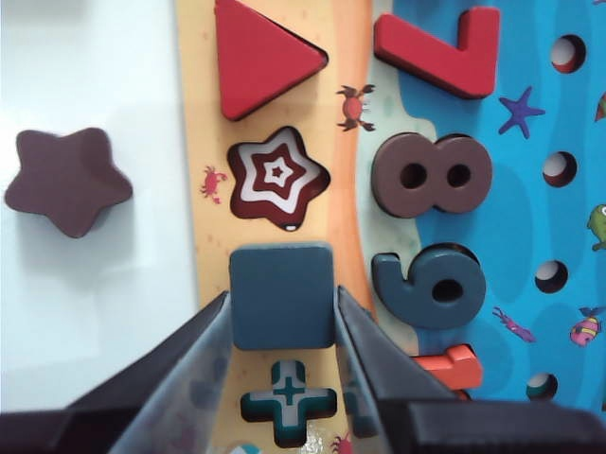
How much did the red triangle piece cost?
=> I can't tell its price from the photo.
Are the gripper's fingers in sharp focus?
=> No, the gripper's fingers look blurry compared with the puzzle board.
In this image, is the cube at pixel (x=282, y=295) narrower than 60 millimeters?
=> Yes.
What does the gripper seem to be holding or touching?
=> It appears to have a dark blue square block between its fingertips.
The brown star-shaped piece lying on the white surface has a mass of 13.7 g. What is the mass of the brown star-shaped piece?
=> 13.7 g
